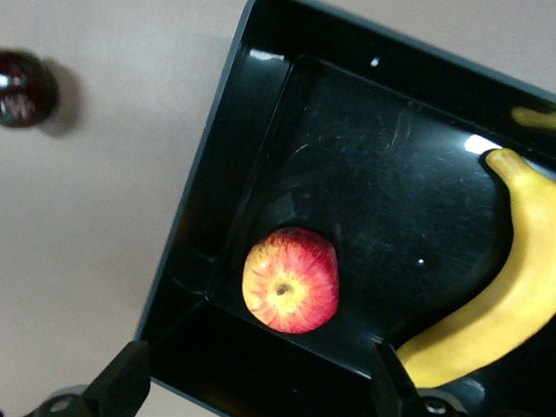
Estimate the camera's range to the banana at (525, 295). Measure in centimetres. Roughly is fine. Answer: 24
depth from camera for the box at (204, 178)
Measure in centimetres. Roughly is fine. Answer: 22
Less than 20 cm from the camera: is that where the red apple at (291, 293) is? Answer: No.
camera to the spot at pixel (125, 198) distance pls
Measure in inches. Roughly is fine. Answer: 13
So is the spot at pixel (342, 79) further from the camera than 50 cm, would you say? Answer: No.
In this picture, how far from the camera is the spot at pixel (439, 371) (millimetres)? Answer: 261
